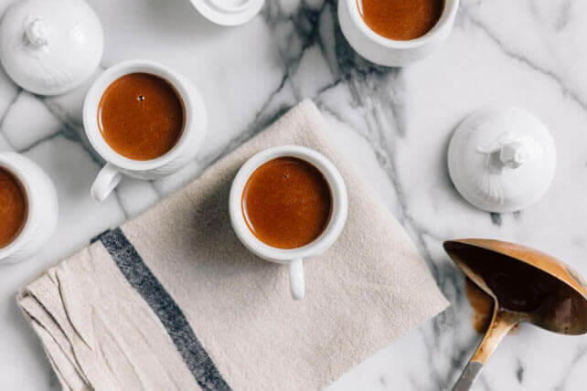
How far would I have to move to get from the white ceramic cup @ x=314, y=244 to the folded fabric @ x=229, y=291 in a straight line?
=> About 76 millimeters apart.
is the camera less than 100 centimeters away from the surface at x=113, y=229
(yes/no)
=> Yes
